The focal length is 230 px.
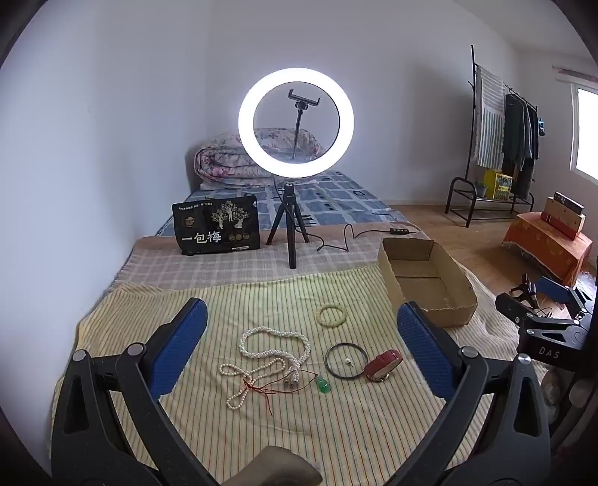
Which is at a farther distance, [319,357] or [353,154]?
[353,154]

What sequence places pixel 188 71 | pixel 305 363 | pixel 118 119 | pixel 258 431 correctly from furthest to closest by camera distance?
pixel 188 71 > pixel 118 119 > pixel 305 363 > pixel 258 431

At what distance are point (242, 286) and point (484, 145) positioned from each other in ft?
7.206

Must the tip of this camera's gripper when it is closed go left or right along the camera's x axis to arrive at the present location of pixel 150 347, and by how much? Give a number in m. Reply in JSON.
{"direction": "left", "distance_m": 0.055}

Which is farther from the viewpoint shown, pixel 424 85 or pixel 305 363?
pixel 424 85

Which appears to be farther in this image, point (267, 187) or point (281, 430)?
point (267, 187)

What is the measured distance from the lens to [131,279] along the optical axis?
0.461m

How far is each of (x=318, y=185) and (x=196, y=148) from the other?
2.676 ft

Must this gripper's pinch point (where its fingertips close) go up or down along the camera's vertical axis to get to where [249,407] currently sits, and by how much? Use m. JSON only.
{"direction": "down", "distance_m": 0.200}

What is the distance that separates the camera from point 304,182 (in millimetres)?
1338

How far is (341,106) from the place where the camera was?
1.466ft

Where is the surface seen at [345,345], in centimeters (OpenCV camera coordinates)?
(7.6, 18.3, 34.8)

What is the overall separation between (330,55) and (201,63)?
95.7cm

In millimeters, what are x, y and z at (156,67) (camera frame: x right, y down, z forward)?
(-565, -662, 587)

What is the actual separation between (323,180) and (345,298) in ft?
3.639

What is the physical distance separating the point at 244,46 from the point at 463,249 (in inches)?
83.91

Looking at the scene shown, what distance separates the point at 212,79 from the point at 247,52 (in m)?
0.329

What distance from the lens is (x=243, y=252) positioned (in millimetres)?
615

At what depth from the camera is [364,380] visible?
0.939 feet

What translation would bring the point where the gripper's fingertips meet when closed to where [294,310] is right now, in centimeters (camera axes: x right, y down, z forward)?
(-1.1, 10.7, 29.4)

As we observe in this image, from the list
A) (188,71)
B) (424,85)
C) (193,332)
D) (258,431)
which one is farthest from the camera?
(424,85)

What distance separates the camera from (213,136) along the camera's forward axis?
1.531m

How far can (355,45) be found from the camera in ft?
4.311

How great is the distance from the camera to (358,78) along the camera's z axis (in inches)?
57.52

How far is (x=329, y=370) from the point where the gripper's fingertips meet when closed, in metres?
0.246

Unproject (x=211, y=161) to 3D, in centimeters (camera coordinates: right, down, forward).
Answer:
(-48.0, -40.2, 113.9)

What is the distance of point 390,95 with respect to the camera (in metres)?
1.542
